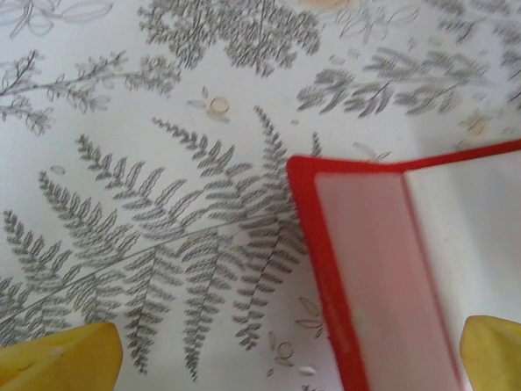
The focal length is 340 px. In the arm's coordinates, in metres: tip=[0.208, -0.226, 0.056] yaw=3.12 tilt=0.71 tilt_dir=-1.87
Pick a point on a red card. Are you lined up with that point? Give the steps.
Red card: at (422, 245)
Going straight down, the gripper lands at: (264, 322)
Gap right in the picture ≈ 0.068 m
Gap up in the picture ≈ 0.031 m
Picture right, in the arm's axes = (cos(yaw), sin(yaw)) = (cos(3.12), sin(3.12)) = (-1.000, 0.022)
Picture up, in the arm's axes = (-sin(yaw), cos(yaw)) = (-0.022, -1.000)
Move = gap right * picture right + gap up * picture up = 0.068 * (-1.000, 0.022) + 0.031 * (-0.022, -1.000) = (-0.069, -0.030) m
New position = tip + move = (0.208, -0.226) + (-0.069, -0.030) = (0.139, -0.256) m
Length of the move = sqrt((-0.069)^2 + (-0.030)^2) = 0.075 m
Lined up (within 0.02 m)? 0.075 >= 0.02, so no
